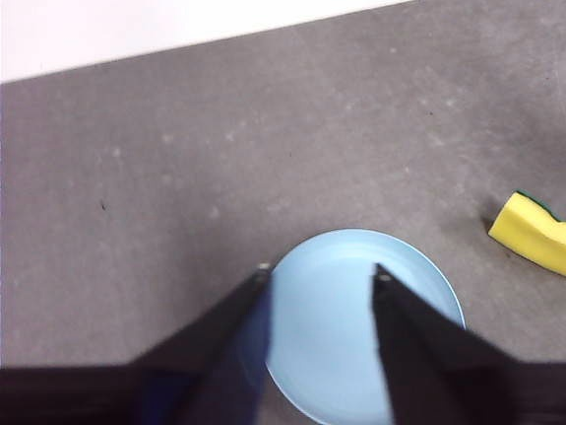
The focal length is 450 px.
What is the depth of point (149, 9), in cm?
67.1
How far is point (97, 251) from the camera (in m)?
0.496
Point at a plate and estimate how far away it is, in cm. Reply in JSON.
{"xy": [341, 322], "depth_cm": 45.7}
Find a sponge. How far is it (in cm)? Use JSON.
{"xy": [548, 239], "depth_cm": 48.0}
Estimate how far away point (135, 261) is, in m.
0.491
